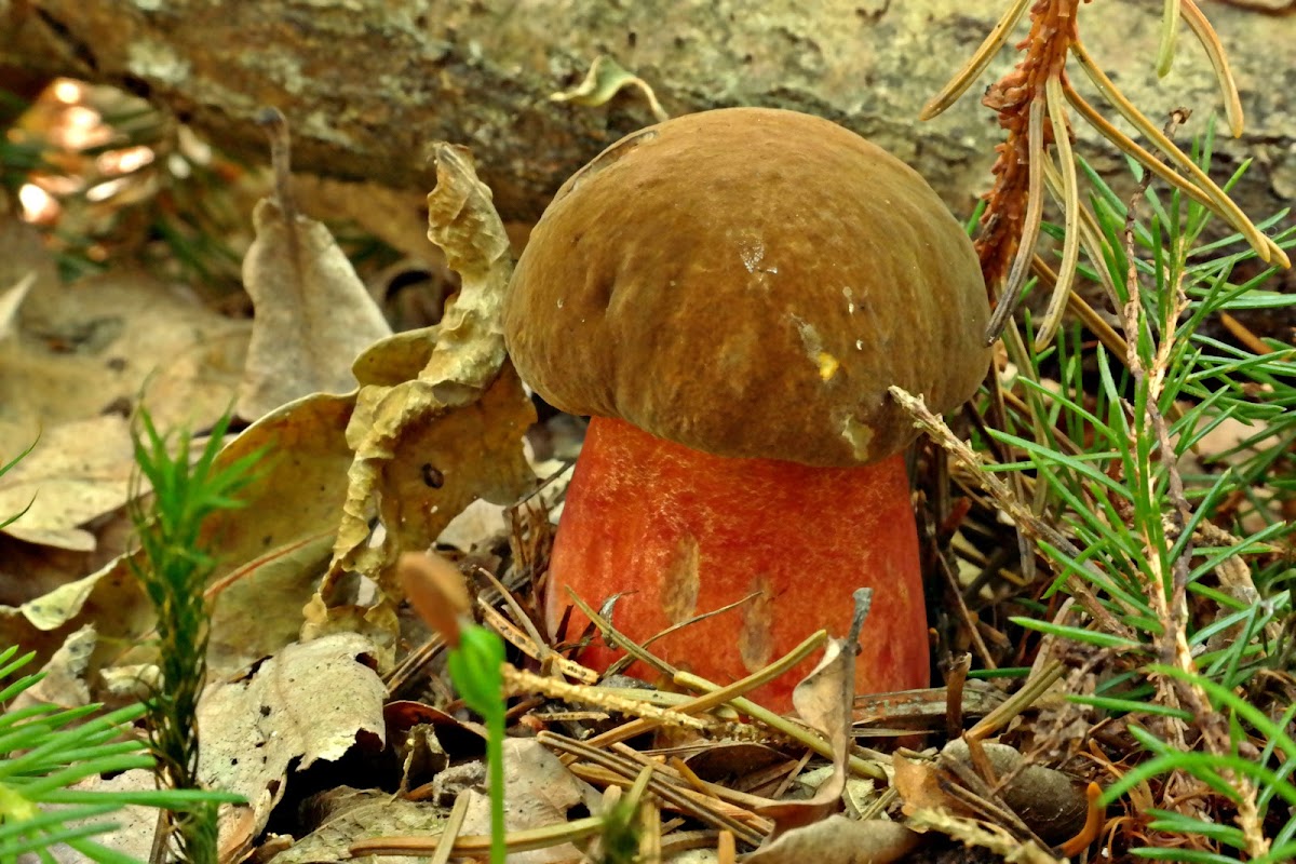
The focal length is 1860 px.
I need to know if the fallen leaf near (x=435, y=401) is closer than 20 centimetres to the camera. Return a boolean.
false
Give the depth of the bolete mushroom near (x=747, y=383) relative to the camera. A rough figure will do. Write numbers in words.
twenty-six centimetres
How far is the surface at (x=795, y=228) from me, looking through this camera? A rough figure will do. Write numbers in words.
twenty-six centimetres
